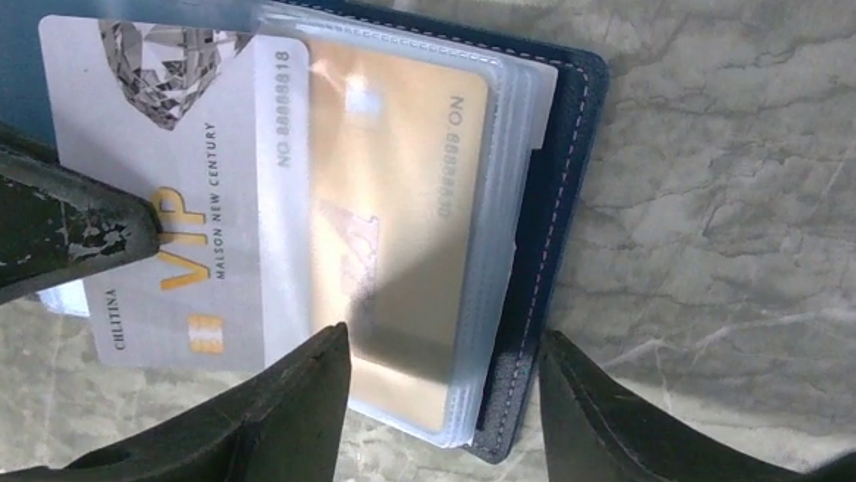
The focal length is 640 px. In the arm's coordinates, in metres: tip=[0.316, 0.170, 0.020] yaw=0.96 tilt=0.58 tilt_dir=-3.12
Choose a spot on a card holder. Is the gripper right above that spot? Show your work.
Card holder: at (560, 160)
Going straight down, the gripper lands at: (440, 341)
Offset right in the image ≈ 0.023 m
Offset up in the image ≈ 0.043 m
Image right, in the arm's axes = (cos(yaw), sin(yaw)) = (cos(0.96), sin(0.96)) = (0.574, 0.819)
Image up, in the arm's axes = (-sin(yaw), cos(yaw)) = (-0.819, 0.574)
Move = offset right × image right + offset up × image up = 0.023 × (0.574, 0.819) + 0.043 × (-0.819, 0.574) = (-0.022, 0.044) m
Goal = tip + move = (0.316, 0.170) + (-0.022, 0.044) = (0.294, 0.214) m
Distance to move = √((-0.022)² + 0.044²) = 0.049 m
Lined up (within 0.02 m)? 0.049 ≥ 0.02, so no
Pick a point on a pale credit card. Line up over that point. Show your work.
Pale credit card: at (179, 99)
Going straight down, the gripper lands at: (440, 341)
Offset right in the image ≈ -0.055 m
Offset up in the image ≈ 0.054 m
Image right, in the arm's axes = (cos(yaw), sin(yaw)) = (cos(0.96), sin(0.96)) = (0.574, 0.819)
Image up, in the arm's axes = (-sin(yaw), cos(yaw)) = (-0.819, 0.574)
Move = offset right × image right + offset up × image up = -0.055 × (0.574, 0.819) + 0.054 × (-0.819, 0.574) = (-0.076, -0.014) m
Goal = tip + move = (0.316, 0.170) + (-0.076, -0.014) = (0.240, 0.156) m
Distance to move = √((-0.076)² + (-0.014)²) = 0.077 m
Lined up already (within 0.02 m)? 0.077 ≥ 0.02, so no
